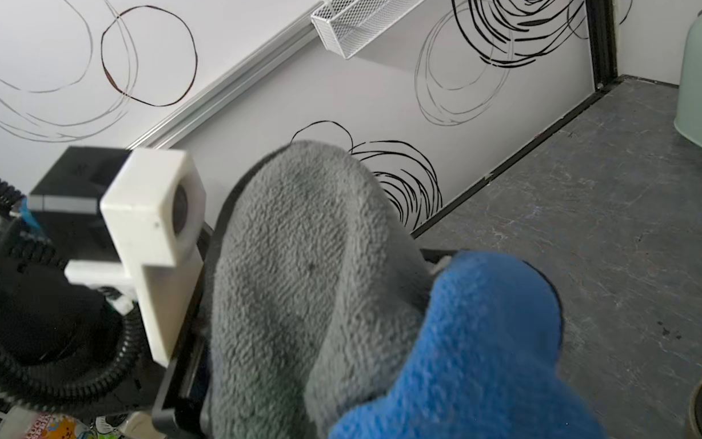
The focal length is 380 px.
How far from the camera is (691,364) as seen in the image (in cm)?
41.5

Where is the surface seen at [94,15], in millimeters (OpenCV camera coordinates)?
(-316, -235, 459)

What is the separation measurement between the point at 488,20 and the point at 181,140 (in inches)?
21.27

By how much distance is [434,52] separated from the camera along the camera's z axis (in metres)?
0.650

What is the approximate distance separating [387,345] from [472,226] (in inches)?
24.86

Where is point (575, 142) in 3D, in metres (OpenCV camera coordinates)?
(0.396, -0.127, 0.687)

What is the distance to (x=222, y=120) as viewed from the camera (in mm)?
571

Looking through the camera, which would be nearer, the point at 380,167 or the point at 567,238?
the point at 567,238

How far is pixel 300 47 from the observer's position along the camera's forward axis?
0.568 metres

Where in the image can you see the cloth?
(295, 289)

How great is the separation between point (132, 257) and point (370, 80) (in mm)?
562

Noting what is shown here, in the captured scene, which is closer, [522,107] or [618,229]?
[618,229]

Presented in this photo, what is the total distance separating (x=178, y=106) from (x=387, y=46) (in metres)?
0.334

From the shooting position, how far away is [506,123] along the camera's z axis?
770 mm

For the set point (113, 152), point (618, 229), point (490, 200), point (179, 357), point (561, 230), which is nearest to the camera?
point (113, 152)

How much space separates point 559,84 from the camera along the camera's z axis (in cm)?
77.6

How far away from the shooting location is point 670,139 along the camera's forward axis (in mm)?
603

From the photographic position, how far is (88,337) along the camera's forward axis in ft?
0.613
